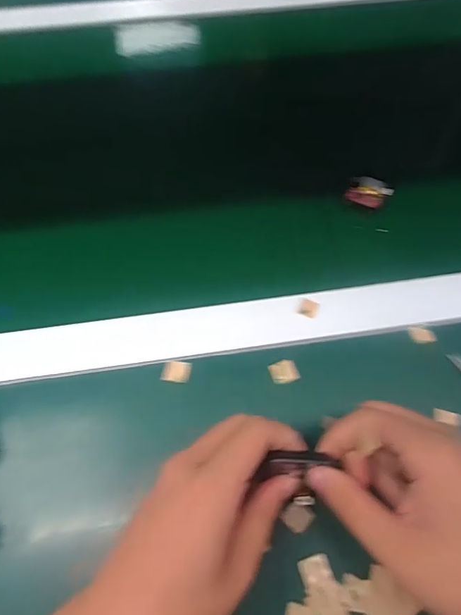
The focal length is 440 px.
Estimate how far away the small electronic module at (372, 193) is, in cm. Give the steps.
Edge pixels: (350, 185), (389, 198)
Real span ≈ 4.0 cm
Apparent span = √((389 - 350)² + (198 - 185)²) = 41 px
Depth = focal length × real span / apparent span = 440 × 4.0 / 41 = 42.9 cm
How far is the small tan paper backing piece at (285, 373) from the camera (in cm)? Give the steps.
Edge pixels: (271, 378), (297, 368)
Real span ≈ 2.2 cm
Apparent span = √((297 - 271)² + (378 - 368)²) = 28 px
Depth = focal length × real span / apparent span = 440 × 2.2 / 28 = 34.6 cm
